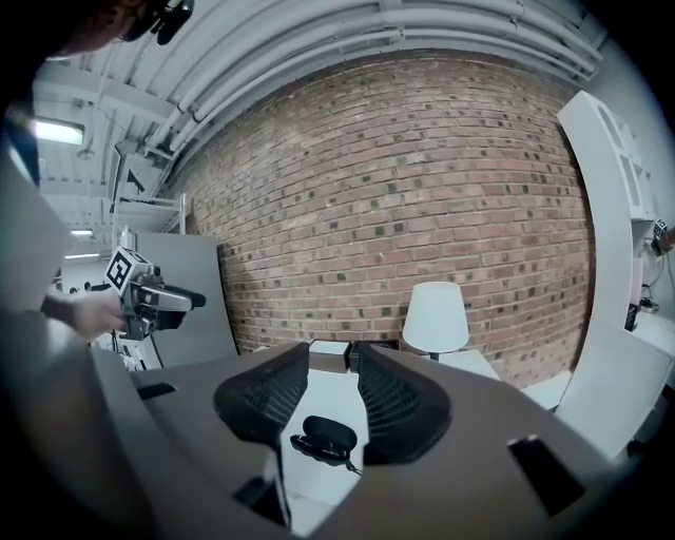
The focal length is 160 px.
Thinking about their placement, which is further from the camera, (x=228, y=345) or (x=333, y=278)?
(x=228, y=345)

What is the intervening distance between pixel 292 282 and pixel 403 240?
578 millimetres

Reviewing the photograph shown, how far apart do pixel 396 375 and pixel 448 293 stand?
43.4 cm

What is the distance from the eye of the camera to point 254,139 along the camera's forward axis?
83.1 cm

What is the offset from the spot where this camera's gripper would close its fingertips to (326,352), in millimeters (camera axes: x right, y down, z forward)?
(-39, 324, 551)

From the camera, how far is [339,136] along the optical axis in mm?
667

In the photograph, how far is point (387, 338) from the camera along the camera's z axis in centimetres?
69.1

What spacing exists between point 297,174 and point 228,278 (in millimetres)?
834

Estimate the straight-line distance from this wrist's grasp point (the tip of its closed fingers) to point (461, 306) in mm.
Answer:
473

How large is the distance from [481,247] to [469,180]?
11.49 inches

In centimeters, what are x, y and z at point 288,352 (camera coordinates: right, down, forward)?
(-3.0, 5.2, 9.0)

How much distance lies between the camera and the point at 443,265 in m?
0.591

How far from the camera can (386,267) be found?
2.189 ft

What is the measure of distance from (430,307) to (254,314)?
38.51 inches

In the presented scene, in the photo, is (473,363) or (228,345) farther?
(228,345)

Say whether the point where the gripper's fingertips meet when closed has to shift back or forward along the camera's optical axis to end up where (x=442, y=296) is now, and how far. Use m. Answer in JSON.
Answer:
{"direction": "forward", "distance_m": 0.293}

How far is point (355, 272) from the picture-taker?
0.711m

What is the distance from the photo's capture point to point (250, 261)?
90.5 centimetres

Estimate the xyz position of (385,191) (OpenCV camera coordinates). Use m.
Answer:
(0.212, -0.335, 0.635)

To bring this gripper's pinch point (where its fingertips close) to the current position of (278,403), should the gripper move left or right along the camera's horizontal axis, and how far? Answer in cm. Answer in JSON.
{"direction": "left", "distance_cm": 2.6}

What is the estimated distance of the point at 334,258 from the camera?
0.735 meters

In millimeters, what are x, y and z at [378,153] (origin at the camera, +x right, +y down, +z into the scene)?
(189, -528, 624)

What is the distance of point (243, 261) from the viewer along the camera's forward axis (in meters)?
0.927

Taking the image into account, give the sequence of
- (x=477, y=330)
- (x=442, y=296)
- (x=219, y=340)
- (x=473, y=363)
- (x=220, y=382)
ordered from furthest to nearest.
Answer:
(x=219, y=340)
(x=477, y=330)
(x=473, y=363)
(x=442, y=296)
(x=220, y=382)

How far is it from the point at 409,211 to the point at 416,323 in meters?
0.448

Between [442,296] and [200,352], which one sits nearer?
[442,296]

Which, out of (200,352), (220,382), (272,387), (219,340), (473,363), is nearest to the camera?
(220,382)
